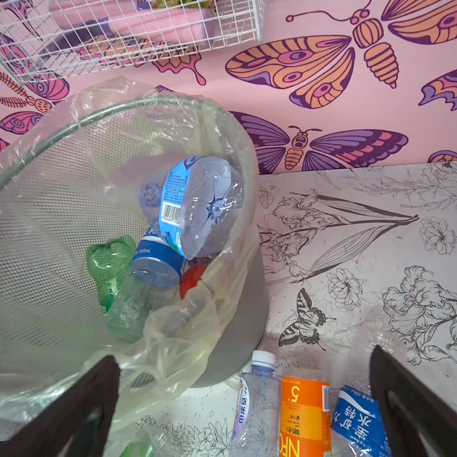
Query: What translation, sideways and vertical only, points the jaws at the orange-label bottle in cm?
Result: right: 6.5 / down: 22.6
